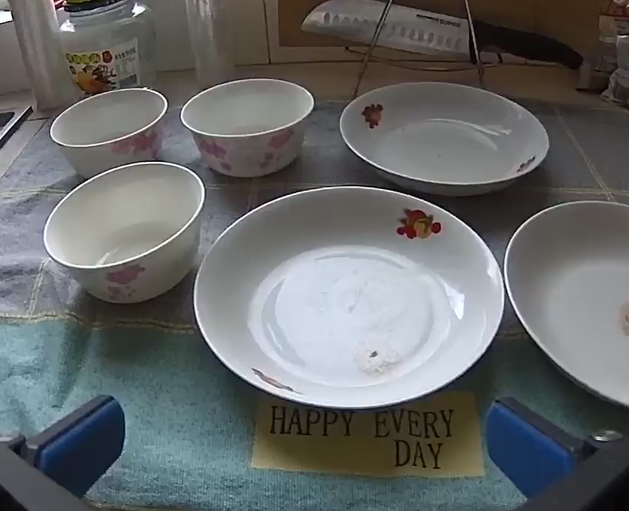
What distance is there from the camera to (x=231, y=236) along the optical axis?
35.9 cm

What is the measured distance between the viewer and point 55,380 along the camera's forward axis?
309 millimetres

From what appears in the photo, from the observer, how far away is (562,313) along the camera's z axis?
0.328 meters

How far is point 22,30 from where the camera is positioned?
0.553 meters

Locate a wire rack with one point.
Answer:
[470, 22]

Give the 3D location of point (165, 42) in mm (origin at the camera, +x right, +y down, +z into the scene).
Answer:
(-185, -267, 643)

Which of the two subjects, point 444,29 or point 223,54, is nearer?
point 444,29

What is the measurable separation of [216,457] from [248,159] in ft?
0.790

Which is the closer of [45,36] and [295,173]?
[295,173]

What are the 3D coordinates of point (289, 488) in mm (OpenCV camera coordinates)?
(-12, 114, 257)

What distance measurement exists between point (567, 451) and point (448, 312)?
0.236 meters

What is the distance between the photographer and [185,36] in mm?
641

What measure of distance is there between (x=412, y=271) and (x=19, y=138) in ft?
1.558

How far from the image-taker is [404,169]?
457mm

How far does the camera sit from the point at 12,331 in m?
0.343

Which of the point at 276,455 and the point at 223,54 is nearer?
the point at 276,455

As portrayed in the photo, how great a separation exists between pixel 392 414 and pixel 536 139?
0.938 feet

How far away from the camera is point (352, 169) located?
0.466m
